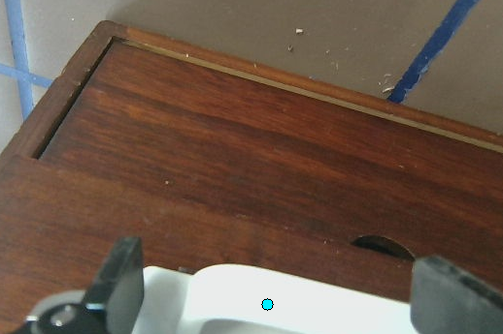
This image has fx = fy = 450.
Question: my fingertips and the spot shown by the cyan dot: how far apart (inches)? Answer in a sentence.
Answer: The distance separating the spot shown by the cyan dot from the fingertips is 1.2 inches.

